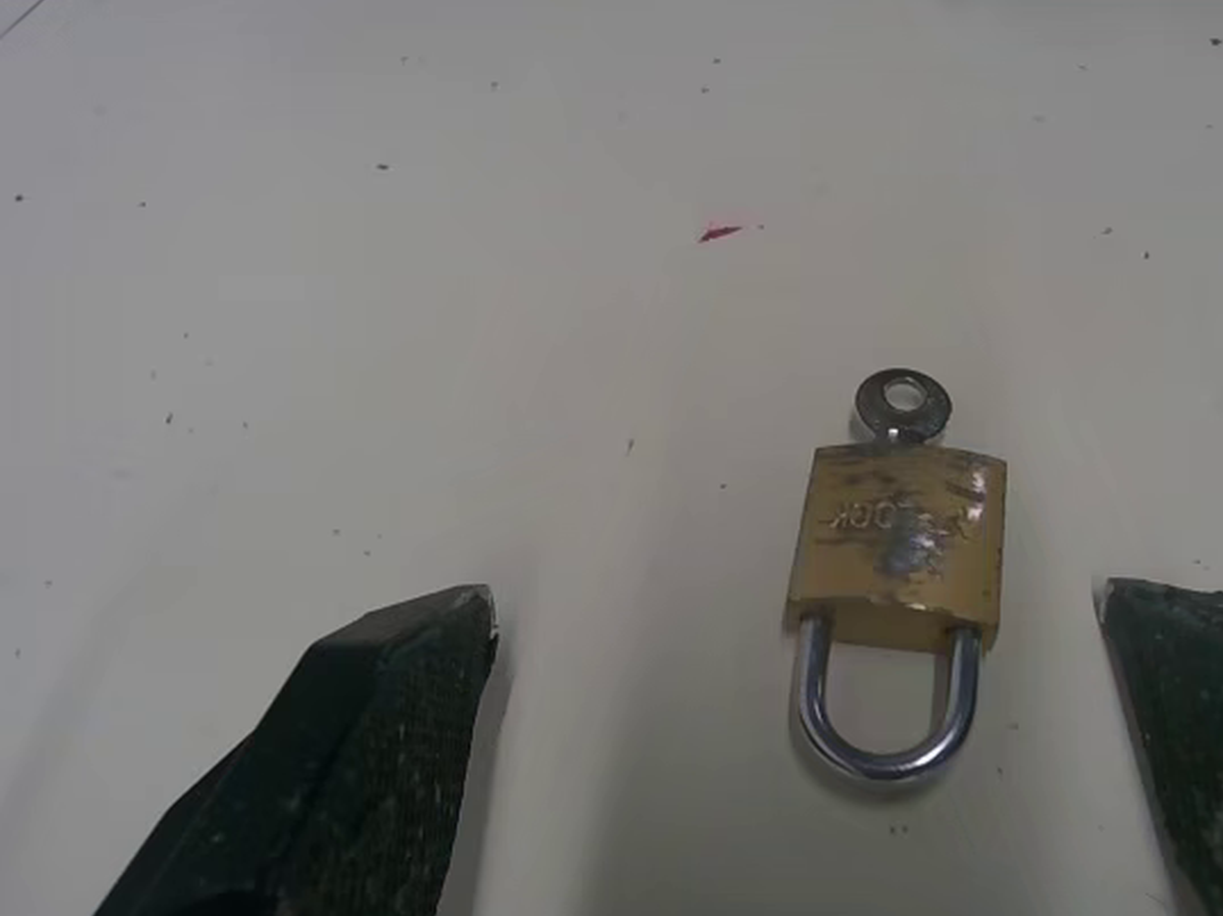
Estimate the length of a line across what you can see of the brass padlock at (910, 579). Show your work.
Actual size ~ 2.2 cm
Opposite edges: (797, 559), (998, 595)
Apparent size = sqrt((998 - 797)**2 + (595 - 559)**2) = 204 px
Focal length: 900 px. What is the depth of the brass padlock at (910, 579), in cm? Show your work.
Depth = focal length * actual size / apparent size = 900 * 2.2 / 204 = 9.7 cm
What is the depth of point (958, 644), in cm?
9.8
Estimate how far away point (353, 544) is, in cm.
12.2
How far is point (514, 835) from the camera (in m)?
0.099
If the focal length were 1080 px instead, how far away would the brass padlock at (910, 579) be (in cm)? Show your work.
Depth = focal length * actual size / apparent size = 1080 * 2.2 / 204 = 11.6 cm
